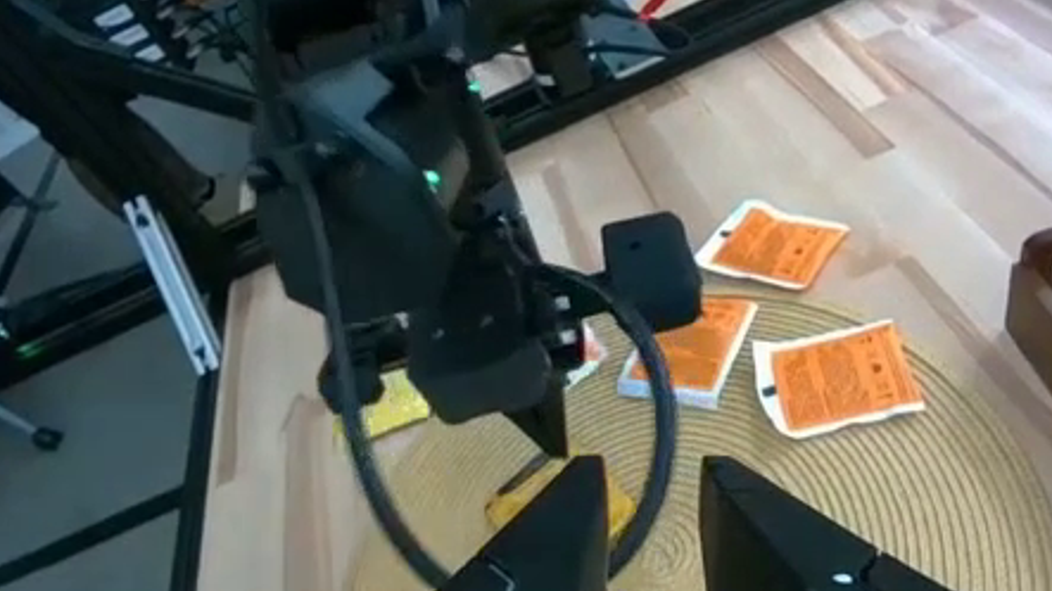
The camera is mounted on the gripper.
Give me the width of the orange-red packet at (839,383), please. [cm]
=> 8.2
